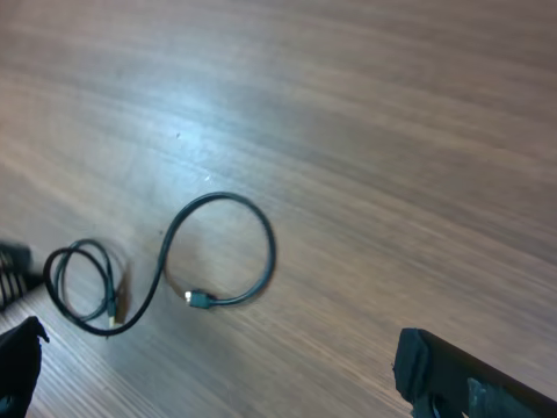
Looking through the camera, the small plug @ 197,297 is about 36.6cm away.
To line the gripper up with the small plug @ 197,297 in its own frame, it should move 2.7cm to the left and 16.0cm down.
